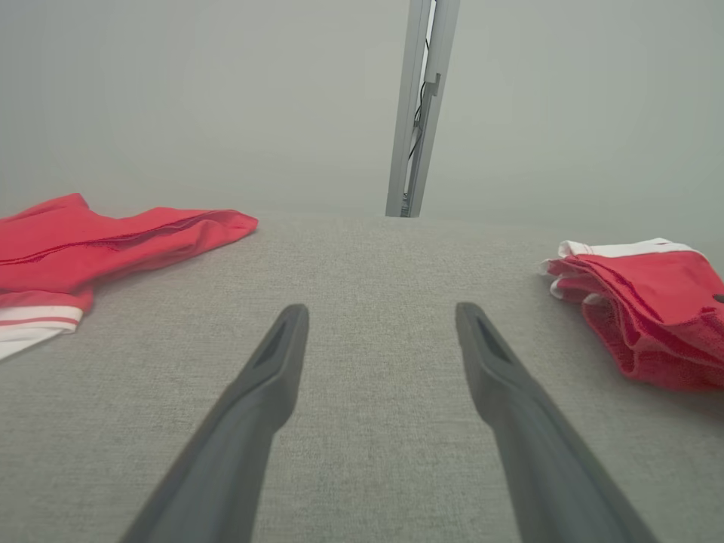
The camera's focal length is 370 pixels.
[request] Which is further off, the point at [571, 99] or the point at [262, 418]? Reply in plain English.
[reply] The point at [571, 99] is further.
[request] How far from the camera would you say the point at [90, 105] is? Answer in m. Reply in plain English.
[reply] It's about 0.623 m away.
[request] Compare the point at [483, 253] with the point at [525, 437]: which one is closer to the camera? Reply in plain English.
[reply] It's the point at [525, 437].
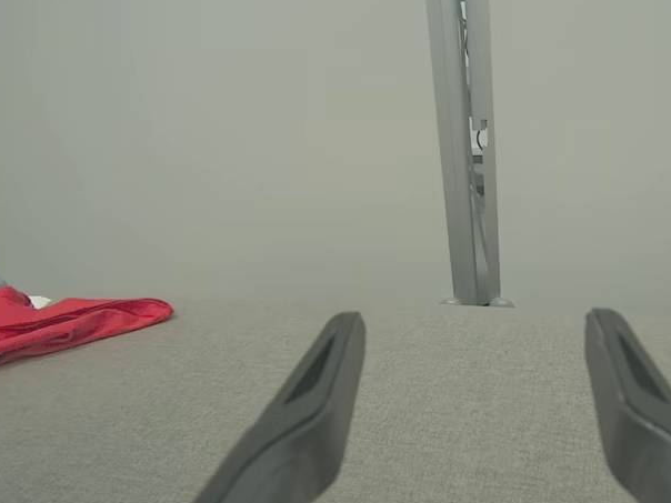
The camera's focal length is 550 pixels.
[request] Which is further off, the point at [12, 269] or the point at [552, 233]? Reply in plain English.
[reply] The point at [12, 269] is further.
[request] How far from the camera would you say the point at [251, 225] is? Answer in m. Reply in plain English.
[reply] It's about 0.925 m away.
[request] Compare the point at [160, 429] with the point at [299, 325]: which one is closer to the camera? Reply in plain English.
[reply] It's the point at [160, 429].
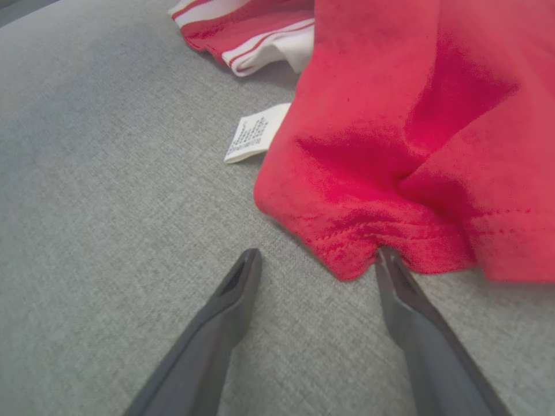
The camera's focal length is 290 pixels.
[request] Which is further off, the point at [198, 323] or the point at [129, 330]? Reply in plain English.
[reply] The point at [129, 330] is further.
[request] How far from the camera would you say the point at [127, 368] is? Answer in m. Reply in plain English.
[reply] It's about 0.100 m away.
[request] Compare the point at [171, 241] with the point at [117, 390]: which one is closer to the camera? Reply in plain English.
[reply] It's the point at [117, 390].
